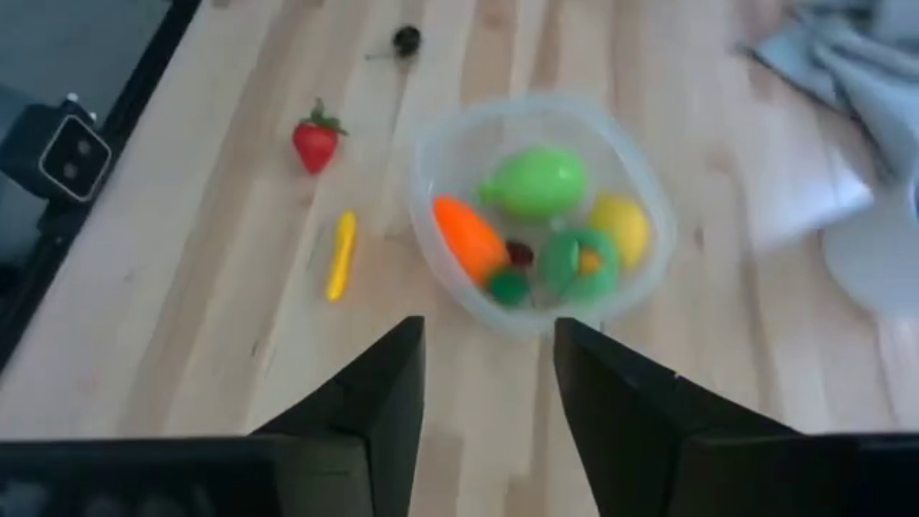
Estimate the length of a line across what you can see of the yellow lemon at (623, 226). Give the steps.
Physical size ≈ 5.4 cm
Opposite edges: (601, 194), (644, 255)
Size in the image = √((644 - 601)² + (255 - 194)²) = 75 px
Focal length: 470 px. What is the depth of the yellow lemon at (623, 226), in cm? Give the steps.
Depth = focal length × physical size / size in the image = 470 × 5.4 / 75 = 33.8 cm
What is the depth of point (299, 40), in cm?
39.7
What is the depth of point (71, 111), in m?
0.285
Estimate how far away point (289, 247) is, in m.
0.324
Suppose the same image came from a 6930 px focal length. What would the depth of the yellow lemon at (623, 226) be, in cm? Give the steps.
Depth = focal length × physical size / size in the image = 6930 × 5.4 / 75 = 499.0 cm
